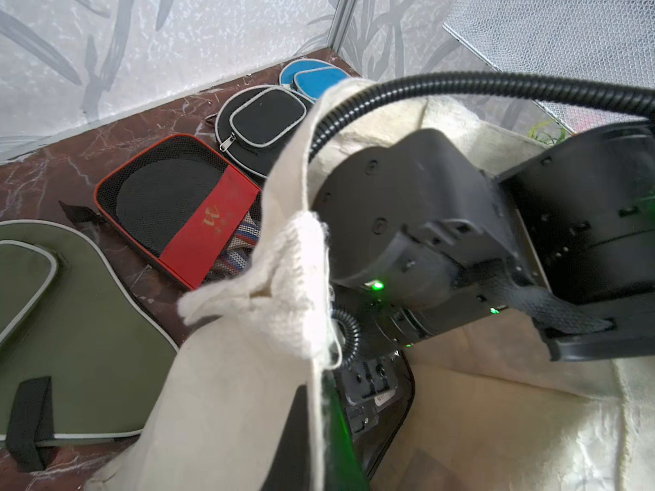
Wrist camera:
- the spot at pixel x=59, y=350 depth value: 0.267 metres.
- sensor-to-spot at pixel x=212, y=17 distance: 0.464 metres.
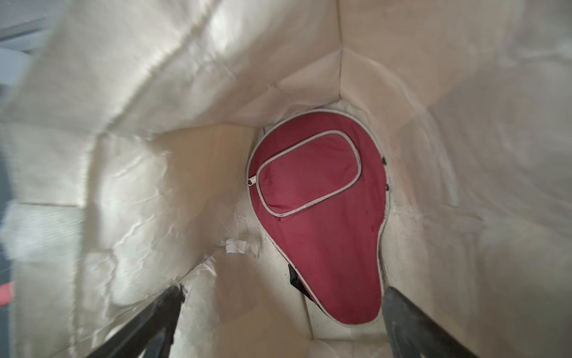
- the maroon case located at x=319, y=216 depth value: 0.280 metres.
- sensor-to-spot at pixel x=281, y=173 distance: 0.289 metres.
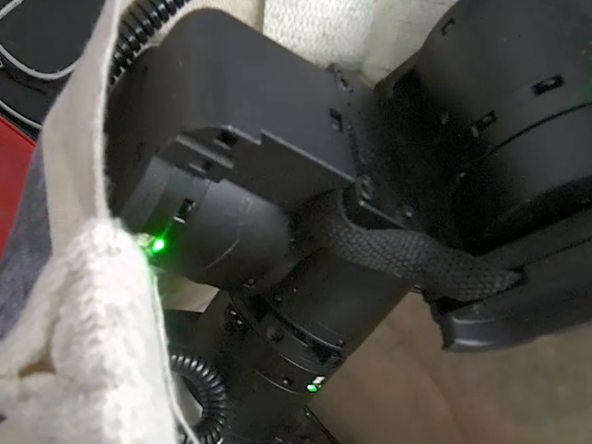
- the spot at pixel x=575, y=294 depth value: 0.141 metres.
- sensor-to-spot at pixel x=366, y=326 distance: 0.185 metres.
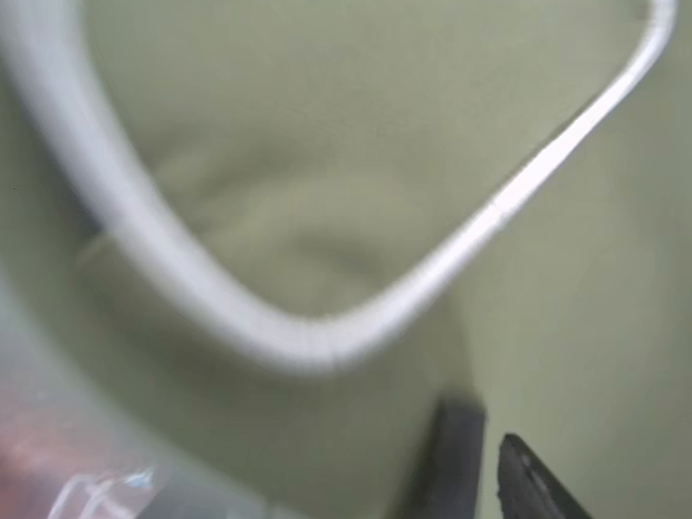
- the spot at pixel x=511, y=38 depth value: 0.107 metres.
- sensor-to-spot at pixel x=603, y=182 distance: 0.131 metres.
